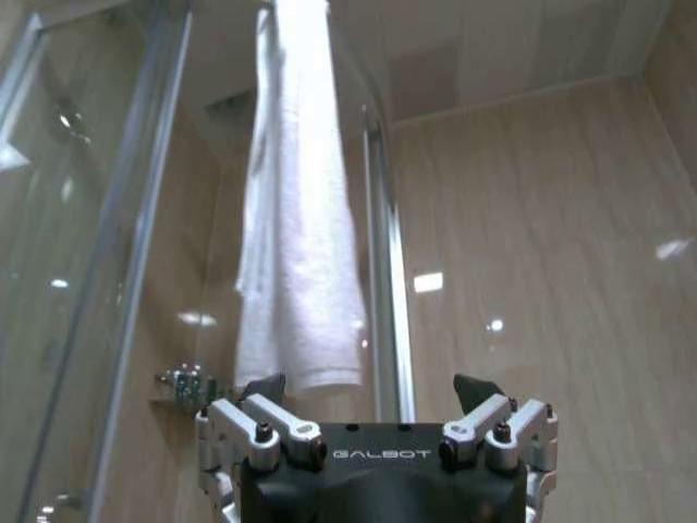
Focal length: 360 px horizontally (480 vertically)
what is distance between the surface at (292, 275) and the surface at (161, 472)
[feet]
3.4
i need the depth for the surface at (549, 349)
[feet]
4.0
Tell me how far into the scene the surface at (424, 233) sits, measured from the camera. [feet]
4.9
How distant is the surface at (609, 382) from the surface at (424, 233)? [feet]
2.4
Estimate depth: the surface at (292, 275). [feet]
1.7
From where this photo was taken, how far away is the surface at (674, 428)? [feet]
3.6
